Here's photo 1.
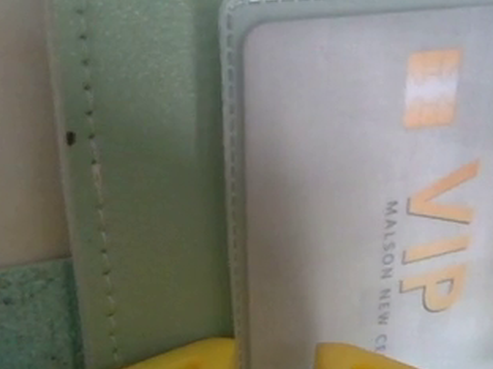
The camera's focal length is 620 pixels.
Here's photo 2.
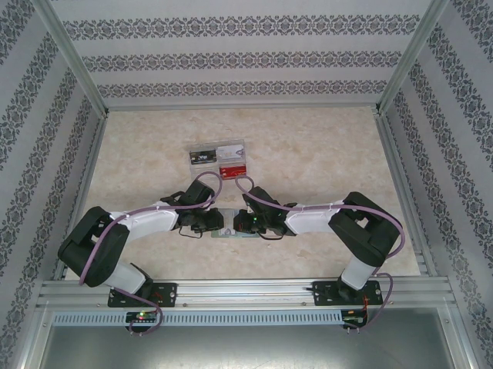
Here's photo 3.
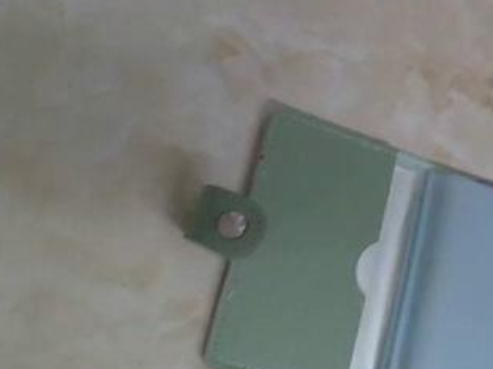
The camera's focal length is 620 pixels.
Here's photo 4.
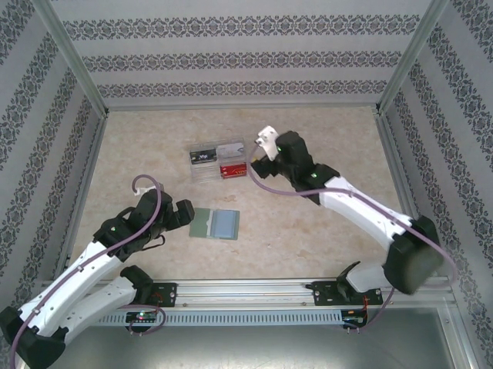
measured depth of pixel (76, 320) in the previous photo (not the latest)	224 mm
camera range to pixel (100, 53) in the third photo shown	236 mm
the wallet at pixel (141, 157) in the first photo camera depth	77 mm
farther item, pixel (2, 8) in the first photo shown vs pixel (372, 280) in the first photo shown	pixel (372, 280) in the first photo shown
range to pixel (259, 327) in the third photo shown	242 mm
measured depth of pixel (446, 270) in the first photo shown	100 mm
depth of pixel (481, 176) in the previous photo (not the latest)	280 mm
